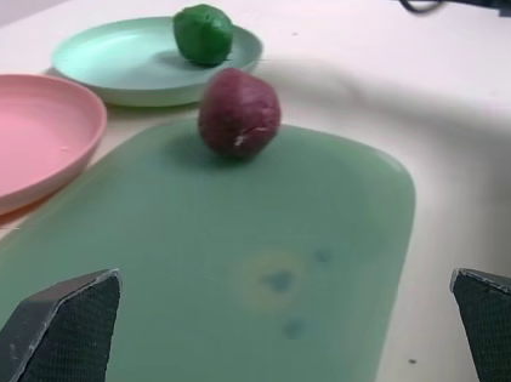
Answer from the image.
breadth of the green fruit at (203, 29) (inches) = 2.2
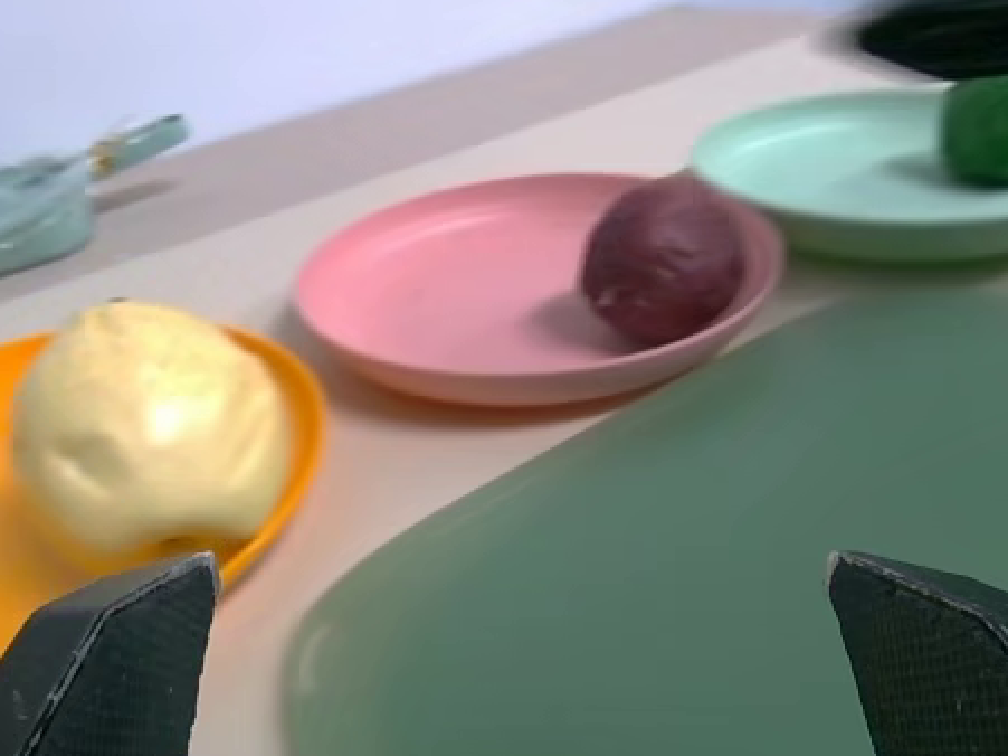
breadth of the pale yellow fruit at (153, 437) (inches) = 2.9
